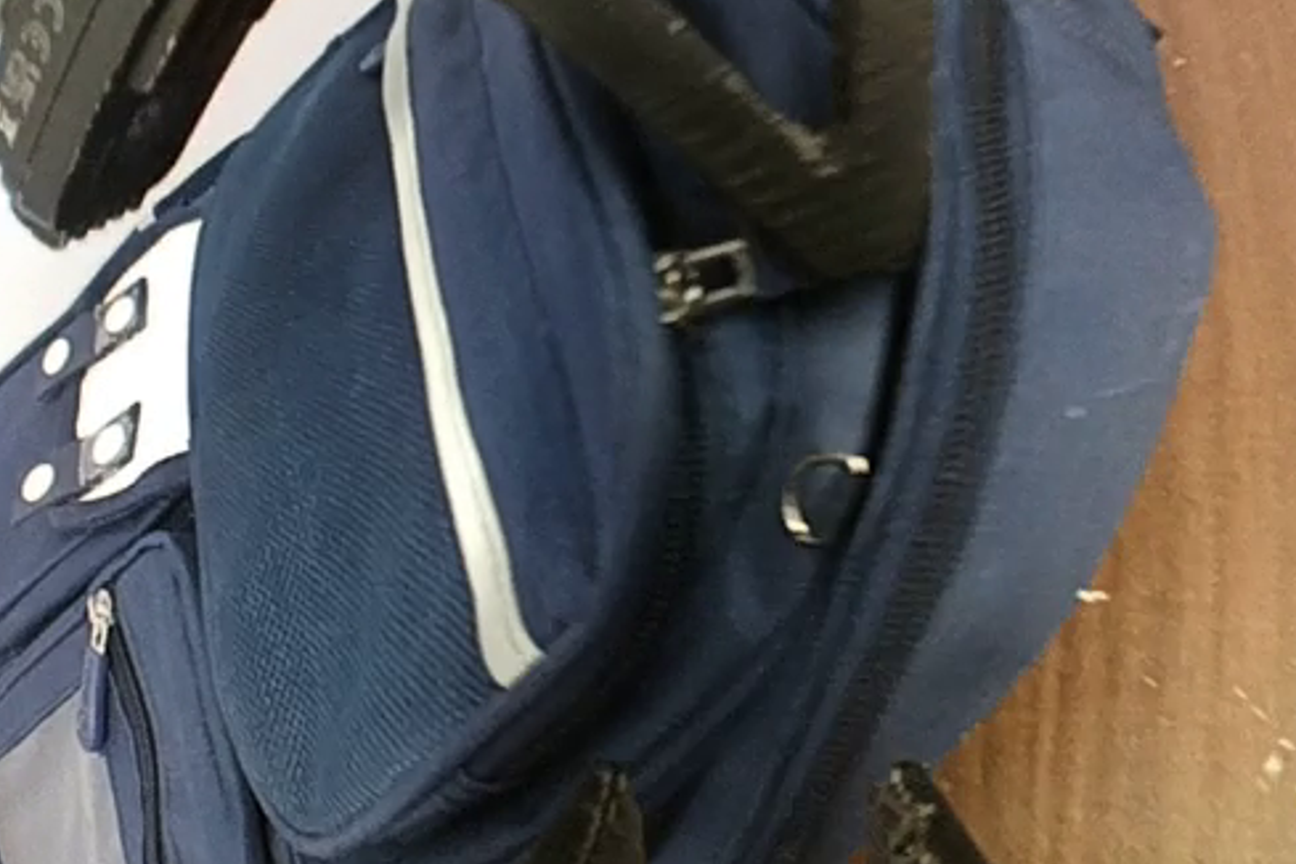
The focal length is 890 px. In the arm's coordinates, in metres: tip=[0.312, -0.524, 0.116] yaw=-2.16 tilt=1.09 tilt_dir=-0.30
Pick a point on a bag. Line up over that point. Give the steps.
Bag: at (282, 618)
Where the gripper would land: (799, 810)
Offset right in the picture ≈ -0.095 m
Offset up in the picture ≈ 0.029 m
Picture right, in the arm's axes = (cos(yaw), sin(yaw)) = (cos(-2.16), sin(-2.16)) = (-0.556, -0.831)
Picture up, in the arm's axes = (-sin(yaw), cos(yaw)) = (0.831, -0.556)
Move = offset right · picture right + offset up · picture up = -0.095 · (-0.556, -0.831) + 0.029 · (0.831, -0.556) = (0.077, 0.063) m
Target = tip + move = (0.312, -0.524) + (0.077, 0.063) = (0.389, -0.461) m
Distance to move = √(0.077² + 0.063²) = 0.099 m
Lined up already (within 0.02 m)? 0.099 ≥ 0.02, so no
